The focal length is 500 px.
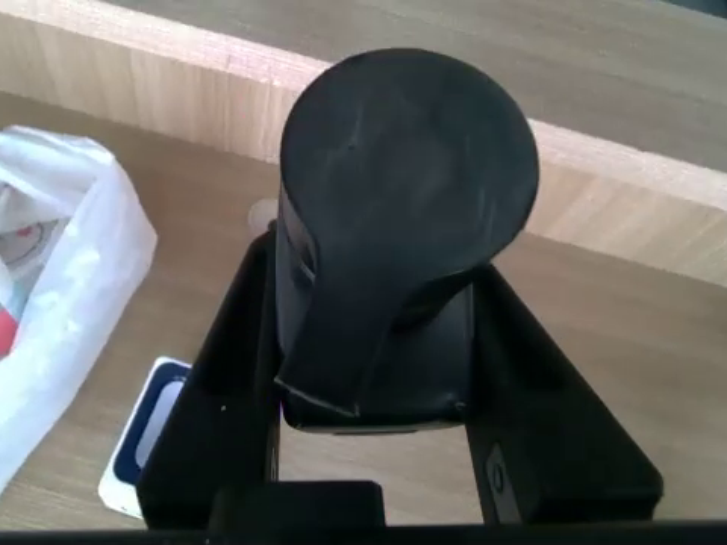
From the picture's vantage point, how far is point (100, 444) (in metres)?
0.39

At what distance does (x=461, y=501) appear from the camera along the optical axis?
1.319 feet

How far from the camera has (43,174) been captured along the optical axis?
0.41m

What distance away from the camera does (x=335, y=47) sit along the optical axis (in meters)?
0.31
